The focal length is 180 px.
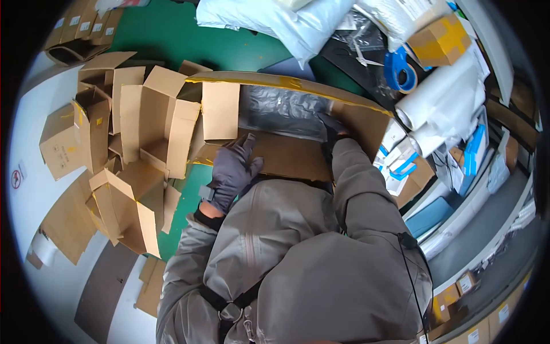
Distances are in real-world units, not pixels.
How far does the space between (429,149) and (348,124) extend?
1.051 feet

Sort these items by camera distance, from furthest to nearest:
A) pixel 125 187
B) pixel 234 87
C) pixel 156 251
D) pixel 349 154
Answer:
pixel 156 251, pixel 125 187, pixel 234 87, pixel 349 154

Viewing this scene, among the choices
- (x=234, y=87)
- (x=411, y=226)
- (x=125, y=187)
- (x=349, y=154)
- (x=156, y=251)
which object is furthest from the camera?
(x=411, y=226)

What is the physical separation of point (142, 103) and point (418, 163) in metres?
1.90

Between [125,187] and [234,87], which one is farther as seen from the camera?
[125,187]

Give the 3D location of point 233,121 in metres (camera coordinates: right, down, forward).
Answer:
(-0.147, -0.172, 0.536)

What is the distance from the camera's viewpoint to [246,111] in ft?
2.37

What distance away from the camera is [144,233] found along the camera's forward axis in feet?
2.47

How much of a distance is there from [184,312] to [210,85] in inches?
21.83

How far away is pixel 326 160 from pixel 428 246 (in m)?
1.29

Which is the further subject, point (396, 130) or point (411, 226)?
point (411, 226)

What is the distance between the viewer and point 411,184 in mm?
1061

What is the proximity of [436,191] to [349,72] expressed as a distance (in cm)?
136.6

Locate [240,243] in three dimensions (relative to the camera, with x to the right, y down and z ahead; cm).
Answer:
(-5.8, 10.3, 24.8)

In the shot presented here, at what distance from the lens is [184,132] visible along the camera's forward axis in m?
0.74

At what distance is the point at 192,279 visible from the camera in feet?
0.87

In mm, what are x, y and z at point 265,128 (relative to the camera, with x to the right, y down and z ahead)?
(-55, -191, 700)

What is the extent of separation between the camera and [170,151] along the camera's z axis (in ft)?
2.59

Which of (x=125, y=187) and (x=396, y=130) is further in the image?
(x=396, y=130)

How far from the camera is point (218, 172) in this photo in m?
0.41

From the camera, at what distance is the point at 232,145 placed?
0.45 metres

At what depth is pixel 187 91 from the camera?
0.64m

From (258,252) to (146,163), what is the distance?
0.99m
